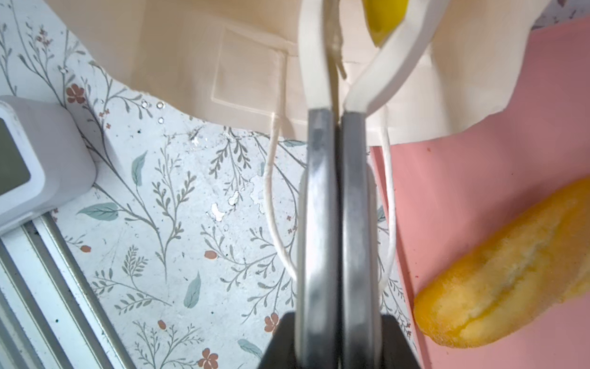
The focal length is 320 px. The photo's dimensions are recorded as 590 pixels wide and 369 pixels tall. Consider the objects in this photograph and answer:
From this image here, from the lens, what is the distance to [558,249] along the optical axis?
0.205 m

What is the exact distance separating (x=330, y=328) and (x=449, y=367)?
271 millimetres

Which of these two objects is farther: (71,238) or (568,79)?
(71,238)

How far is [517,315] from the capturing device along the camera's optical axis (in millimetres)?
212

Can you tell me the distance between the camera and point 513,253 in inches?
8.42

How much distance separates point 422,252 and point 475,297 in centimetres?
5.4

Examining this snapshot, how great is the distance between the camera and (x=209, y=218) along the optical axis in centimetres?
28.9

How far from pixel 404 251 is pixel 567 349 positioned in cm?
16.7

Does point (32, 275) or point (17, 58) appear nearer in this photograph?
point (17, 58)

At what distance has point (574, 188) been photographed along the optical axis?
0.704 feet

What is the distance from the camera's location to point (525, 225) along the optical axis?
21.6cm

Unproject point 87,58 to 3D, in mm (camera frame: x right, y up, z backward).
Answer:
(-170, 100, -284)

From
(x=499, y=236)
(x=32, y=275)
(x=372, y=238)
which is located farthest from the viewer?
(x=32, y=275)

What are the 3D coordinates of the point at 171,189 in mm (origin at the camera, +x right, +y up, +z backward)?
(-102, -2, -289)

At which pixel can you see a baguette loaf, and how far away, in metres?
[533,259], 0.209 metres

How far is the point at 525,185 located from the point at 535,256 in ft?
0.219

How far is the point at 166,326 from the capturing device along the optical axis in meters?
0.305

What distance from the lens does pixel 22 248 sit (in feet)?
1.019
